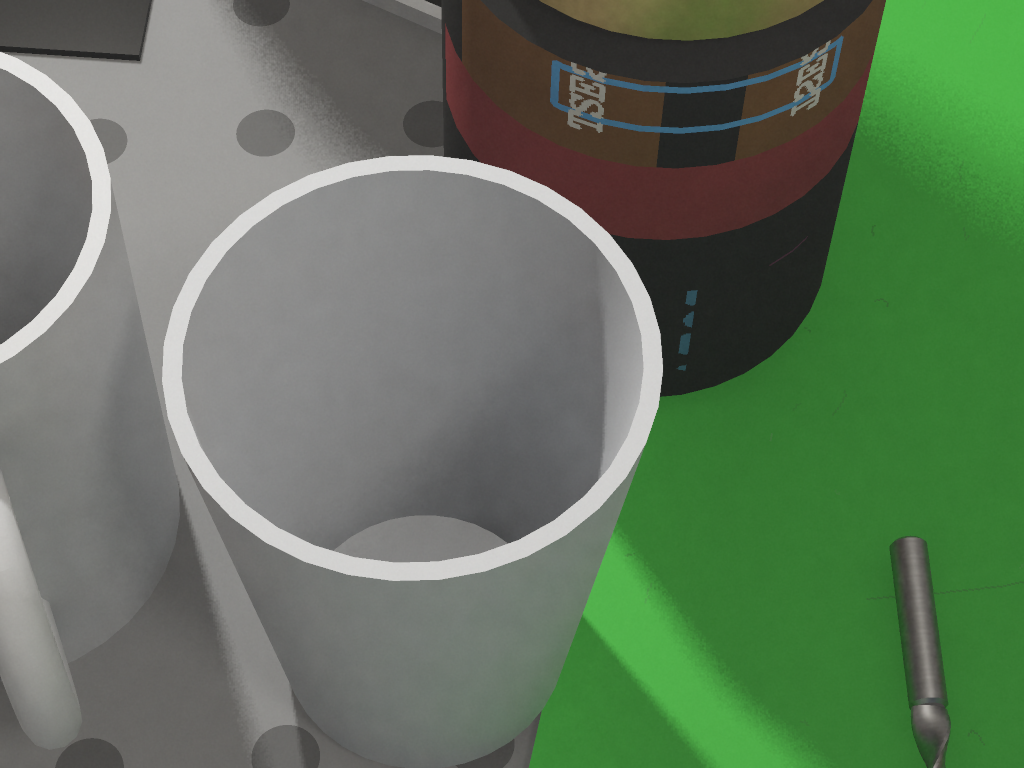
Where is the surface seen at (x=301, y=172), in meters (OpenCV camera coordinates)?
(-0.046, -0.046, 0.513)

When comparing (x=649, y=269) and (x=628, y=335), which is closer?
(x=628, y=335)

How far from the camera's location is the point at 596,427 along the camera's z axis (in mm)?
402

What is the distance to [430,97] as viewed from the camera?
0.52 meters

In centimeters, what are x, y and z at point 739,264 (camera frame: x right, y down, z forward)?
(4.2, -2.2, 43.9)

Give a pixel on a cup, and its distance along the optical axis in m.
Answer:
(415, 438), 0.442 m

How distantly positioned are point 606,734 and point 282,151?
0.503ft

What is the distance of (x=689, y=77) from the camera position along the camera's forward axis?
1.273 ft

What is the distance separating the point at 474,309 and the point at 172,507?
3.37 inches

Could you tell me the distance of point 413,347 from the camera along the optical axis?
42.1 centimetres

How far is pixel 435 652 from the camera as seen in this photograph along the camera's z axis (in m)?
0.38

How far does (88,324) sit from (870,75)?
216 millimetres

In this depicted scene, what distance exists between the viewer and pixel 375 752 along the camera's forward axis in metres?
0.43

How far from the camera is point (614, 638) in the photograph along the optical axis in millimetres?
454

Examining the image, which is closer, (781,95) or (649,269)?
(781,95)

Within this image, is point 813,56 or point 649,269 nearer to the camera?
point 813,56

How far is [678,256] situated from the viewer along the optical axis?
1.417 feet

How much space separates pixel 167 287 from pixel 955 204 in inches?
6.66
